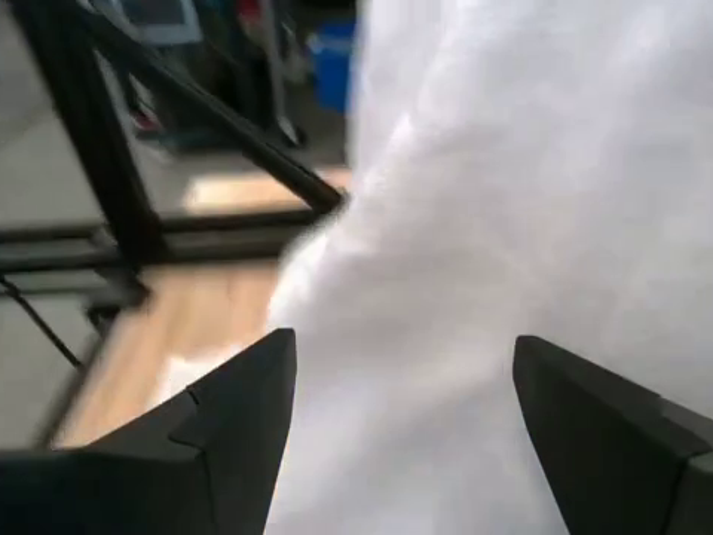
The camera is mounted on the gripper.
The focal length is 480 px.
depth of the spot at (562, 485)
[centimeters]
Roughly 8.5 cm from the viewpoint.
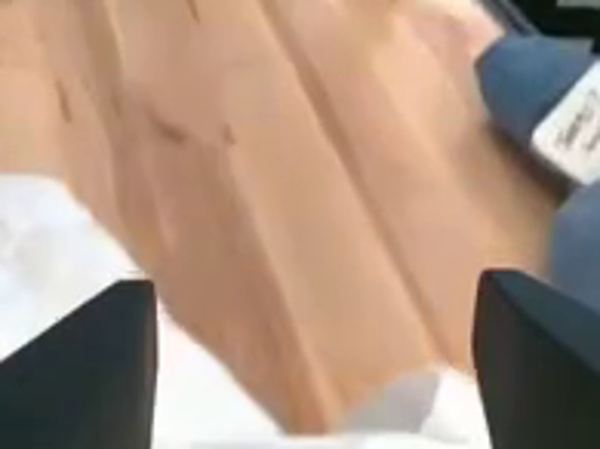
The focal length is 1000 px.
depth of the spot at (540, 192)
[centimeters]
Roughly 45.7 cm from the viewpoint.
